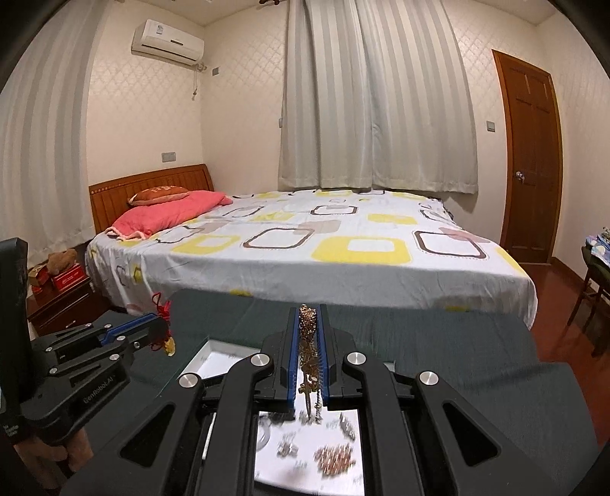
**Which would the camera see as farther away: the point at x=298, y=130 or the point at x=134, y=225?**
the point at x=298, y=130

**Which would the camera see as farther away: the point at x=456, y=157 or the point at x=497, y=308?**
the point at x=456, y=157

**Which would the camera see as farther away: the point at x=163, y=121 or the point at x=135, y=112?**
the point at x=163, y=121

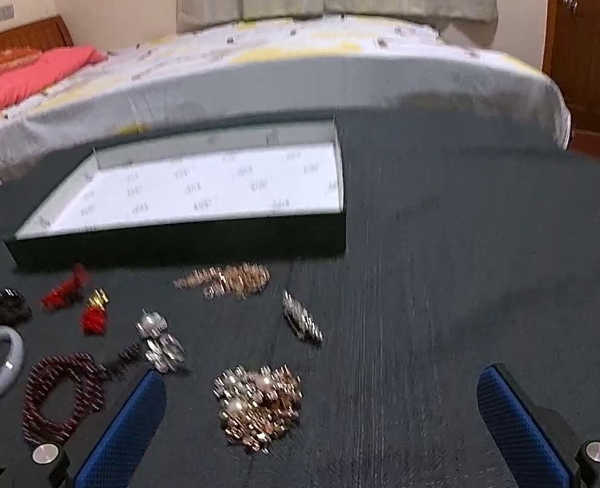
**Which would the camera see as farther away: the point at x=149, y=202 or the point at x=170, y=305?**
the point at x=149, y=202

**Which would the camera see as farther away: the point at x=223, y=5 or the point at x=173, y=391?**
the point at x=223, y=5

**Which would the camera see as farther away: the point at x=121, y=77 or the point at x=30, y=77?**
the point at x=30, y=77

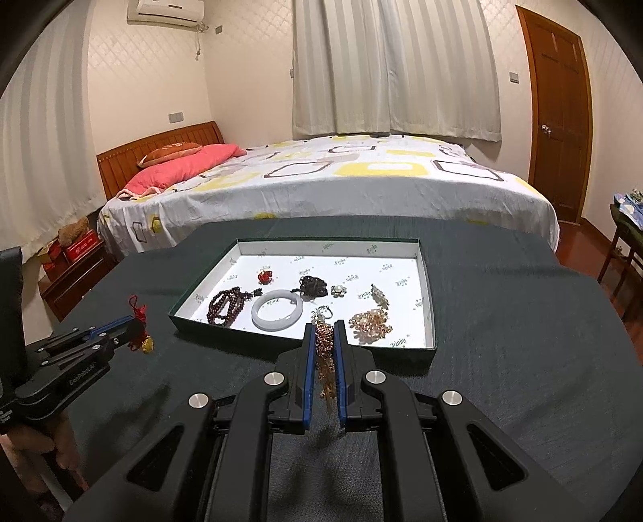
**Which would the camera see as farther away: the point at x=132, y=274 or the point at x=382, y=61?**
the point at x=382, y=61

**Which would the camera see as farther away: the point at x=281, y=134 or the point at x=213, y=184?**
the point at x=281, y=134

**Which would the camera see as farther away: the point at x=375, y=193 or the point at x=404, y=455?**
the point at x=375, y=193

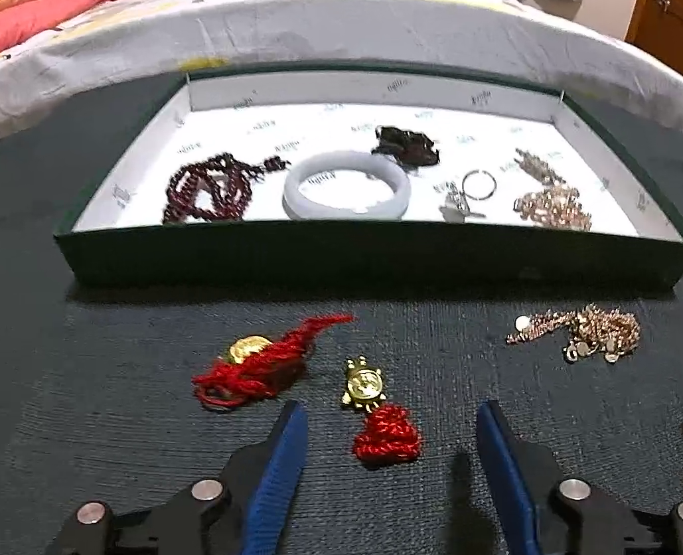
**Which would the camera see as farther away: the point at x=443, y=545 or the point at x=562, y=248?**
the point at x=562, y=248

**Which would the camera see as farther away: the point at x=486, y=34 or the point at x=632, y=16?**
the point at x=632, y=16

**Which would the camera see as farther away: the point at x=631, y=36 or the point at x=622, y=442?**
the point at x=631, y=36

